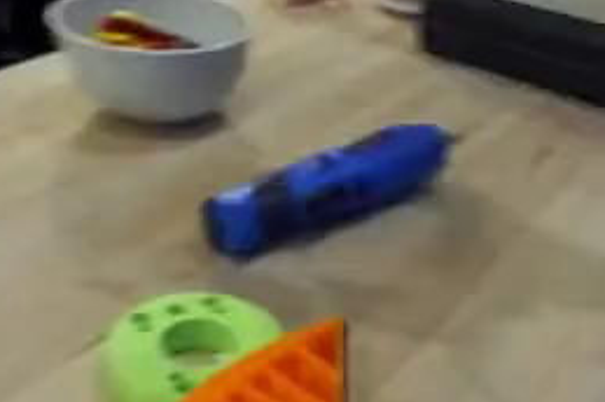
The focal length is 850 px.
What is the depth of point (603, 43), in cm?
76.5
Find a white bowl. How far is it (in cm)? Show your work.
Pixel: (169, 85)
Edges: (66, 54), (244, 54)
Size in the image = 244 - 66 = 178 px
True size ≈ 12.6 cm
Distance = focal length * true size / size in the image = 850 * 12.6 / 178 = 60.2 cm
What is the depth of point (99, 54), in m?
0.590
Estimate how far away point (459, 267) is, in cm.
53.7
